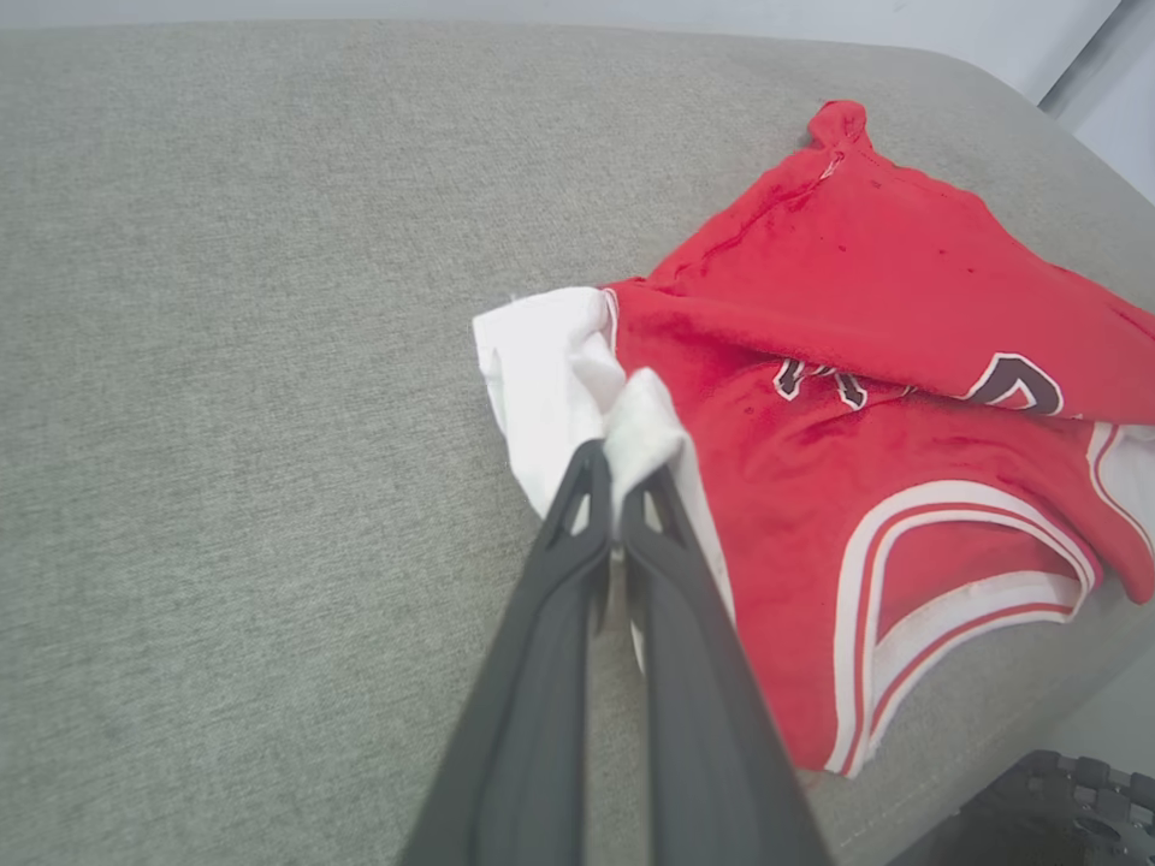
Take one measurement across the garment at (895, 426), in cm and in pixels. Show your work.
Real size ≈ 23.7 cm
Endpoints: (751, 189), (1014, 622)
Apparent size = √((1014 − 751)² + (622 − 189)²) = 507 px
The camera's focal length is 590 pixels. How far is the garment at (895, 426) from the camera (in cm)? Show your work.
Distance = focal length × real size ÷ apparent size = 590 × 23.7 ÷ 507 = 27.6 cm
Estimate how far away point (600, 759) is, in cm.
17.2
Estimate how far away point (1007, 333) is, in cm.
27.9
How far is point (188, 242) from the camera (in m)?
0.220
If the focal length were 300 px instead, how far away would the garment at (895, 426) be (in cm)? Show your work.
Distance = focal length × real size ÷ apparent size = 300 × 23.7 ÷ 507 = 14.0 cm
